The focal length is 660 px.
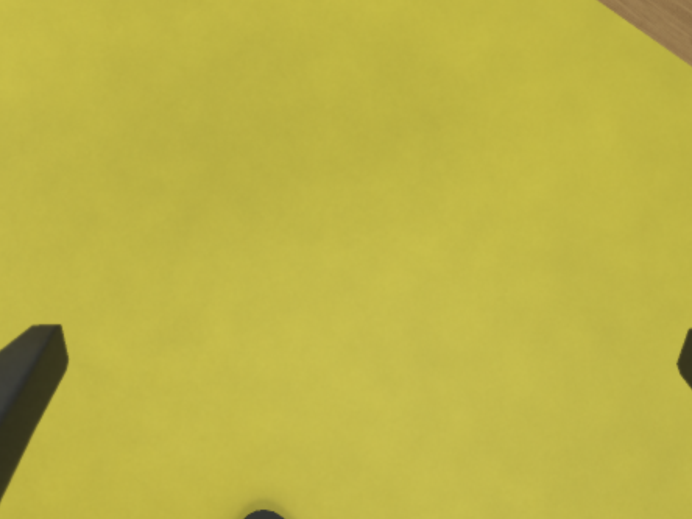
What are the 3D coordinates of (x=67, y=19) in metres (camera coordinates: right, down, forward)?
(-0.096, -0.083, 0.220)

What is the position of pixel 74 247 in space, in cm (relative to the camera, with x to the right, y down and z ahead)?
(-8.3, -0.4, 19.7)

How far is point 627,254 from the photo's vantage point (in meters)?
0.255

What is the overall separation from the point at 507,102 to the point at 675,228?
8.2cm

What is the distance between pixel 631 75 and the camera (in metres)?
0.287

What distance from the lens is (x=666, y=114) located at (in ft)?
0.934

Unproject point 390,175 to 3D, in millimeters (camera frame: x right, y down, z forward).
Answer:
(16, -30, 237)

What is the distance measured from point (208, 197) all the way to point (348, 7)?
0.100 metres

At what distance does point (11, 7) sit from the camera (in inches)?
8.50

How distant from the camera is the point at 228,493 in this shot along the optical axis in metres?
0.187

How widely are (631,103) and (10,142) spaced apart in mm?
241

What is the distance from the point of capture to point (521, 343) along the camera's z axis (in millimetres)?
230

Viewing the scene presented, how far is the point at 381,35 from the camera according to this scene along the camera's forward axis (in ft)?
0.841

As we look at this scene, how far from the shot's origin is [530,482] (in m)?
0.215

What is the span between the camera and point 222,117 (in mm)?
225
